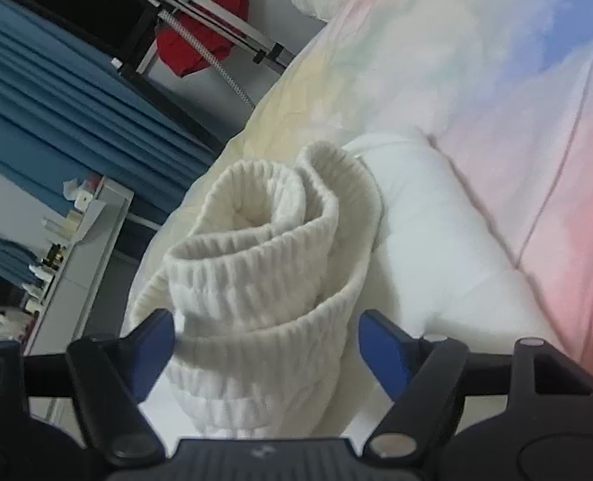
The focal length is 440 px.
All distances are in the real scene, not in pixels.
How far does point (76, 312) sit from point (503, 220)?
160.0 cm

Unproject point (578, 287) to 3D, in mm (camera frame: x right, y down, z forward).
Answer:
(131, 23, 176)

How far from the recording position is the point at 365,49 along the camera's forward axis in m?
0.469

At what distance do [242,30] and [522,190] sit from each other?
1.339 meters

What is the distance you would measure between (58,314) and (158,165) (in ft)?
2.933

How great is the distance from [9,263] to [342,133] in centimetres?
193.1

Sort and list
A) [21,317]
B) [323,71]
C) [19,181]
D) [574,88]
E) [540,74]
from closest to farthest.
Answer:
[574,88], [540,74], [323,71], [21,317], [19,181]

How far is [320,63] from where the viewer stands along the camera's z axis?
0.561 meters

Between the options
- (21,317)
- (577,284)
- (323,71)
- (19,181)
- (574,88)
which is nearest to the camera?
(577,284)

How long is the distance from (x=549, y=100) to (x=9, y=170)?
2460mm

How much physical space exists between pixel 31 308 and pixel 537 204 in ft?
5.884

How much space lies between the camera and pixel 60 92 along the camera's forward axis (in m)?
1.730

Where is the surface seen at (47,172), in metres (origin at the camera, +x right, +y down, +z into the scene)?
(-1.295, -0.344, 2.047)

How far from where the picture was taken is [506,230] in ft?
0.734

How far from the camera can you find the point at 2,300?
1.652 meters

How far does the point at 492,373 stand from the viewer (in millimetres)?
84

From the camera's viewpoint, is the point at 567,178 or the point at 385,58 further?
the point at 385,58

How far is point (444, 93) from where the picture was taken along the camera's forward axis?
1.102ft

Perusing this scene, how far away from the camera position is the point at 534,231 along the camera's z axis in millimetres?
206

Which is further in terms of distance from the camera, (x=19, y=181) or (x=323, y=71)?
(x=19, y=181)

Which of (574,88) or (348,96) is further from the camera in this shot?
(348,96)

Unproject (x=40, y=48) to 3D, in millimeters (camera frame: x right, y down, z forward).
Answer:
(-1101, -828, 1564)

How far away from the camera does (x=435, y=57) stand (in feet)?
1.175
